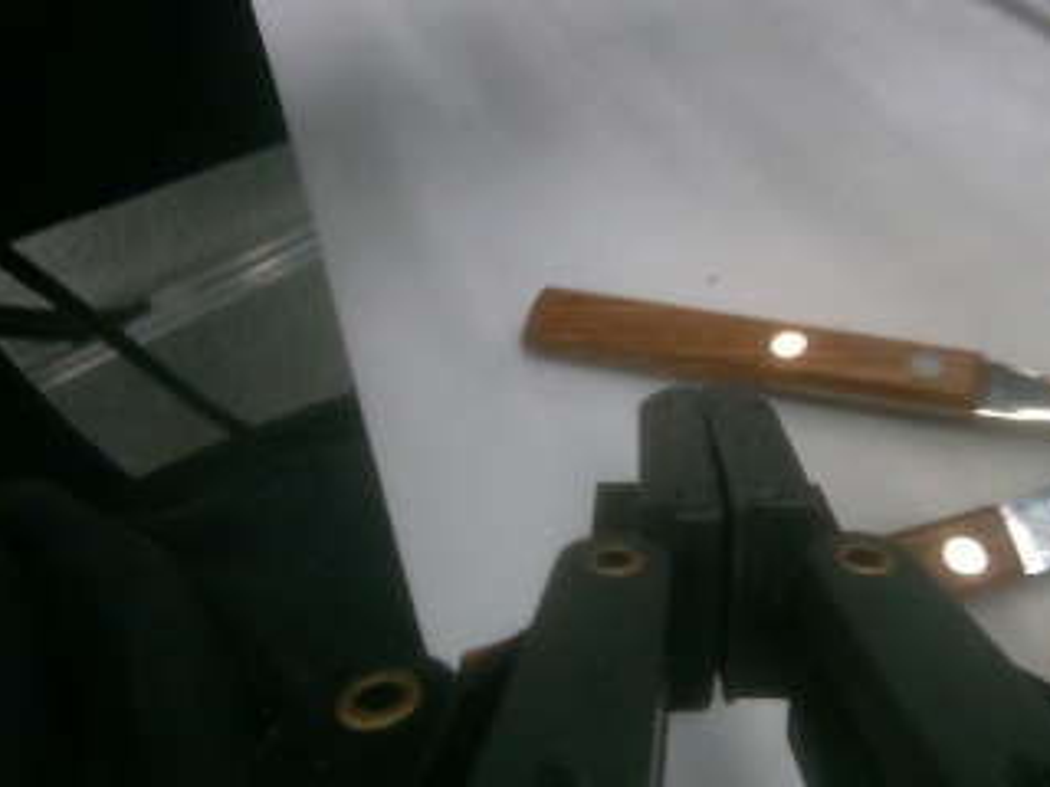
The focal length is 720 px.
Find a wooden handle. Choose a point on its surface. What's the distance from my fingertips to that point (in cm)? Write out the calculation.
Where the fingertips would meet: pixel (692, 435), depth ~ 11.2 cm
Wooden handle: pixel (654, 336), depth ~ 15.8 cm
Forward = object depth - fingertip depth = 15.8 - 11.2 = 4.6 cm
Right of the fingertips ~ -0.5 cm
Down from the fingertips ~ -1.9 cm
Straight-line distance = sqrt(forward**2 + right**2 + down**2) = sqrt(4.6**2 + (-0.5)**2 + (-1.9)**2) = 5.0 cm
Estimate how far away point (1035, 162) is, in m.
0.176
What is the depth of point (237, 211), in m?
1.275
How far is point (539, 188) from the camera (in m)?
0.202
